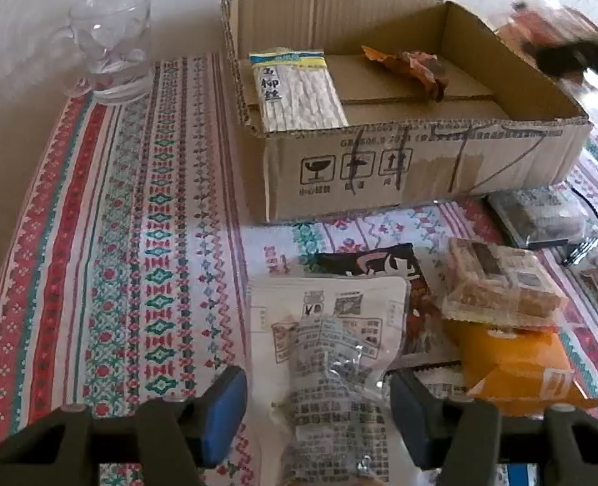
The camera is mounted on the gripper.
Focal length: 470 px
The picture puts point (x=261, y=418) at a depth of fourteen centimetres.
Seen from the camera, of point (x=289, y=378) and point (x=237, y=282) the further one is point (x=237, y=282).
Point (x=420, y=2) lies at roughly forty-four centimetres from the camera.
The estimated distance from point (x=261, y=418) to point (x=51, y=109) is forty-seven centimetres.
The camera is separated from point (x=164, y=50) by forty-six centimetres.
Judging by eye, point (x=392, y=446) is thirteen centimetres from the camera.
